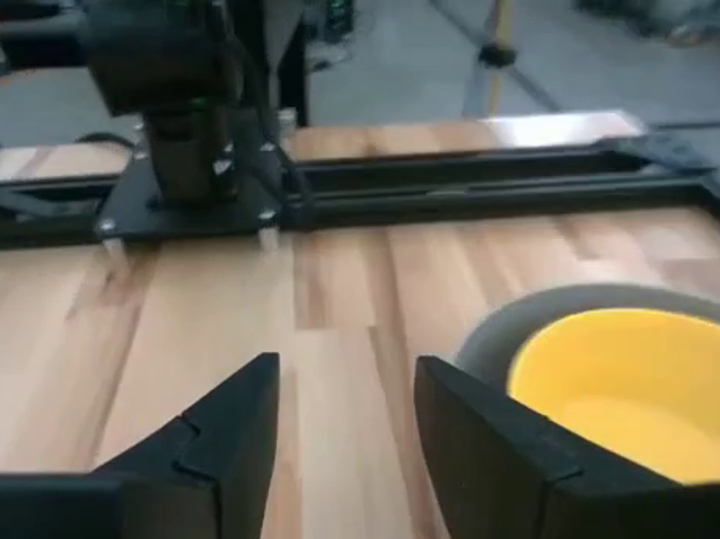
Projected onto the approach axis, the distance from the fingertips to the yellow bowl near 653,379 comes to 80 millimeters.
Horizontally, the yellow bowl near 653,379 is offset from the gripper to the right.
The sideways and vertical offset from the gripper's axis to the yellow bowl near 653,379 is 126 millimeters to the right and 49 millimeters down.
